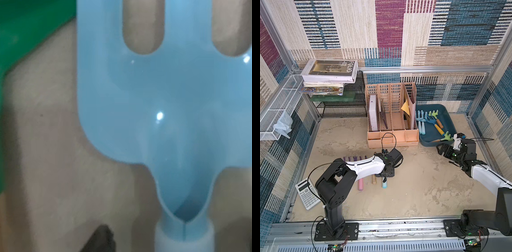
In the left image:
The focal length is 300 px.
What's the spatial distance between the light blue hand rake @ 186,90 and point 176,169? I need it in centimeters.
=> Approximately 2.2 cm
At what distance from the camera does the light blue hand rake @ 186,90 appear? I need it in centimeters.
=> Approximately 8.3 cm
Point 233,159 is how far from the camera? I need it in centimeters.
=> Approximately 8.3 cm
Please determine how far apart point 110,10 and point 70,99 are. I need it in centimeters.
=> Approximately 3.1 cm
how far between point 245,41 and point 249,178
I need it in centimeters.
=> Approximately 4.1 cm
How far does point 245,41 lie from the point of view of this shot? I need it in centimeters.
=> Approximately 8.1 cm
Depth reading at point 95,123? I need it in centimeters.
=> Approximately 9.2 cm
